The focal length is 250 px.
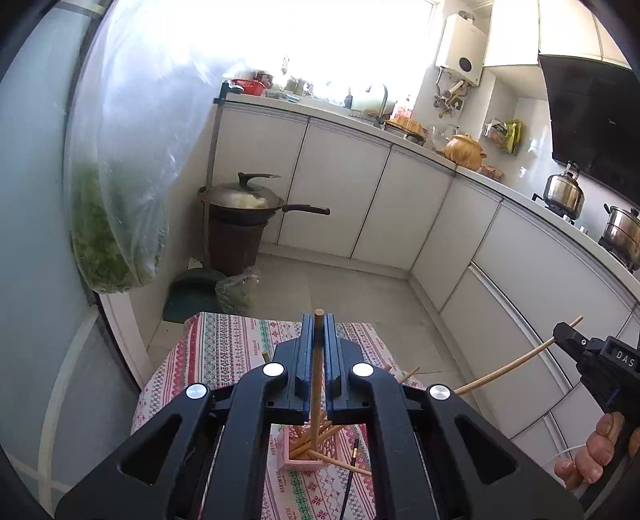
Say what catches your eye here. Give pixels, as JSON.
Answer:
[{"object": "pink holder", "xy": [305, 459]}]

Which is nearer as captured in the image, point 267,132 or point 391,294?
point 267,132

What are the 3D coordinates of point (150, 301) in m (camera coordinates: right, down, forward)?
(-0.538, 0.125, 0.641)

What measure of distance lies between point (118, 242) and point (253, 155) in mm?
1010

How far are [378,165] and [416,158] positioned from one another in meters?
0.21

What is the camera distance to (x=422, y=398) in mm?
68

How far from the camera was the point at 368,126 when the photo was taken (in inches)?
38.89

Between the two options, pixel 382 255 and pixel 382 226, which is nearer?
pixel 382 226

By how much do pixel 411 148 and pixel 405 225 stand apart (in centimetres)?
42.1

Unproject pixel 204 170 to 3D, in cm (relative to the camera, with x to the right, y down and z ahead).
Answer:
(-51.5, -40.4, 96.0)

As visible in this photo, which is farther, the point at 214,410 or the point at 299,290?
the point at 299,290

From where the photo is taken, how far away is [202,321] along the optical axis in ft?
1.70

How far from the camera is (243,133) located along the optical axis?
94.5 centimetres

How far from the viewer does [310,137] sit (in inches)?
39.26

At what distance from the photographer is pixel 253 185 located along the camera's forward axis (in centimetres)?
93.5

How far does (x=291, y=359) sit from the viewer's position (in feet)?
0.29

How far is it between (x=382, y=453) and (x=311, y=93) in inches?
69.40

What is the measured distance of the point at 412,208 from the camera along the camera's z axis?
48.42 inches
